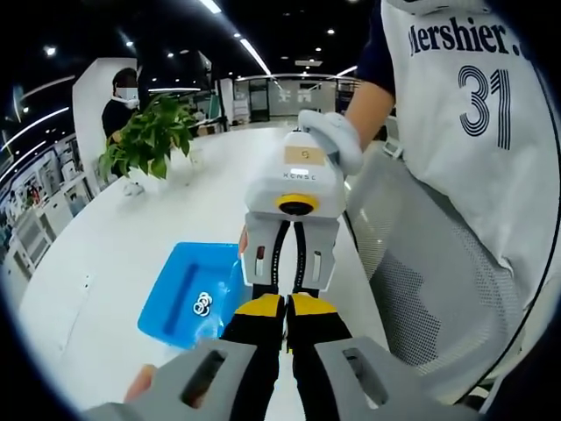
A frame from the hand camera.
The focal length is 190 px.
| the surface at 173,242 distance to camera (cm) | 35 |
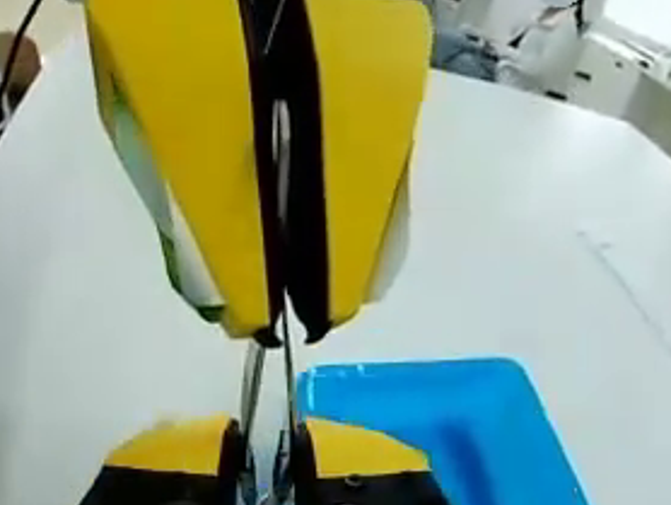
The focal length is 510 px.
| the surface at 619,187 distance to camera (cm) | 68 |
